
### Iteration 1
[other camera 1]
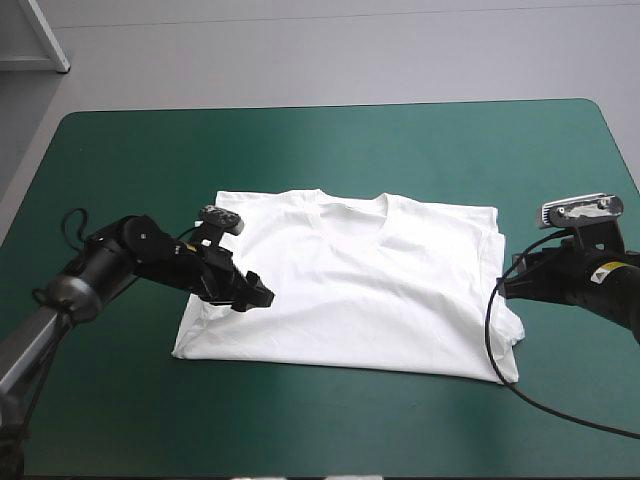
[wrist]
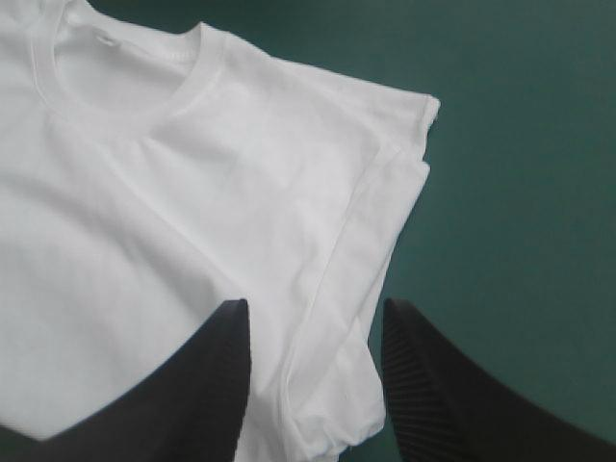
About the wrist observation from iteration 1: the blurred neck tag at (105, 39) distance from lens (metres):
0.412

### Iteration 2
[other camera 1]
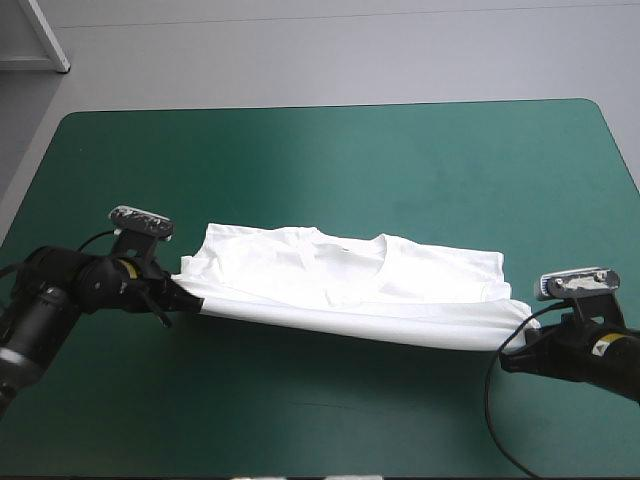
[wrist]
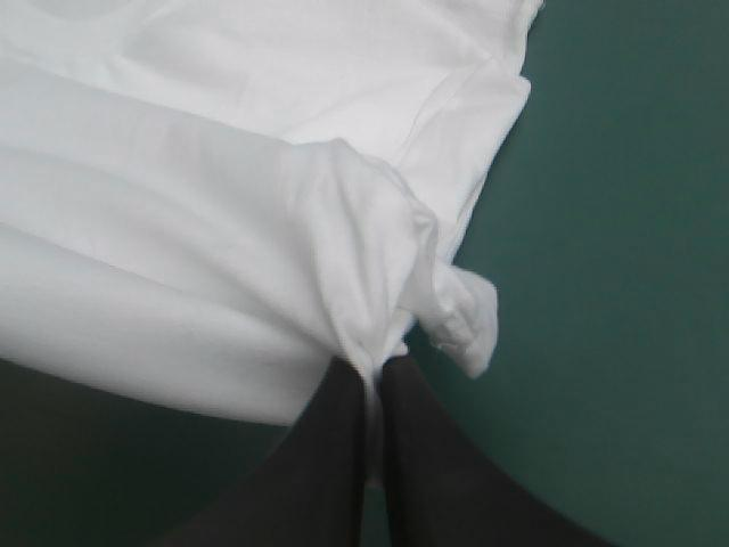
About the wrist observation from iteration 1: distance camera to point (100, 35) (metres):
0.415
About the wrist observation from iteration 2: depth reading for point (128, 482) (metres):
0.257
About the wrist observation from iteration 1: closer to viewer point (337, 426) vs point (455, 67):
point (337, 426)
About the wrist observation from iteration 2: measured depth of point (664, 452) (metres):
0.241
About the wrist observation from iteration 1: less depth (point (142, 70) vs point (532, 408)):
point (532, 408)
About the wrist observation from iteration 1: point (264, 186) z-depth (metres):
0.354
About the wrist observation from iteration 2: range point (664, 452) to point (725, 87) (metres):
0.175
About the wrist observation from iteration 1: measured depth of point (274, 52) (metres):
0.415
